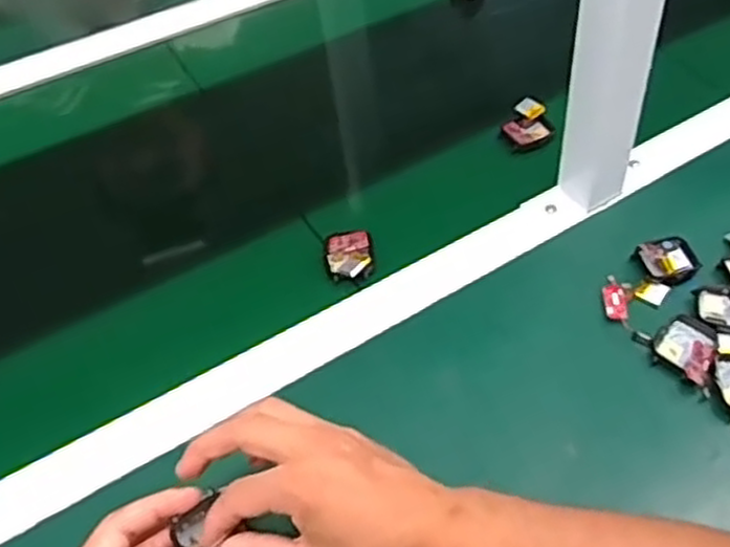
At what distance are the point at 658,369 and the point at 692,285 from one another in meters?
0.076

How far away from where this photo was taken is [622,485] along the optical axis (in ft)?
1.574

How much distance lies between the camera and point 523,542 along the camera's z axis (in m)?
0.402

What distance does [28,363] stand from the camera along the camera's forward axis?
62.3cm

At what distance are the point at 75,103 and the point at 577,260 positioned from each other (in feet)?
2.128

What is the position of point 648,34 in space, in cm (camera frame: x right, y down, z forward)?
(18.9, -16.0, 50.1)

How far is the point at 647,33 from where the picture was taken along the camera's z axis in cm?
50.0

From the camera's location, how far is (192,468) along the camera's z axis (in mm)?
444

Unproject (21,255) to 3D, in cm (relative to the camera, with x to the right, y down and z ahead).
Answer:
(-50.9, -2.8, 125.9)

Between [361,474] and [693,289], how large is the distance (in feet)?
0.960

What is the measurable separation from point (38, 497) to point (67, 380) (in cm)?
11.4

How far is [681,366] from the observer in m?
0.512

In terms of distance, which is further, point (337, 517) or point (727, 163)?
point (727, 163)

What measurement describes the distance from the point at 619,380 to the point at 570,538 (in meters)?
0.147

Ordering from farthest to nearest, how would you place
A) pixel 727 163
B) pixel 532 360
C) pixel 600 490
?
1. pixel 727 163
2. pixel 532 360
3. pixel 600 490

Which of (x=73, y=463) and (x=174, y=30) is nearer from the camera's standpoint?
(x=73, y=463)

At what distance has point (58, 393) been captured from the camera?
0.629 meters

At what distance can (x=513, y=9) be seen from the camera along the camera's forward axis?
0.798 metres

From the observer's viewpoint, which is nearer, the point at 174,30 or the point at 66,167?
the point at 174,30

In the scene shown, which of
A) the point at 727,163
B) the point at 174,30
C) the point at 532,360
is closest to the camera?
the point at 532,360

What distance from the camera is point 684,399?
0.506m

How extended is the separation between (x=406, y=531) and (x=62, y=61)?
0.649m

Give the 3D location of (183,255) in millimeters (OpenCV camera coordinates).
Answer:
(-257, -27, 1178)
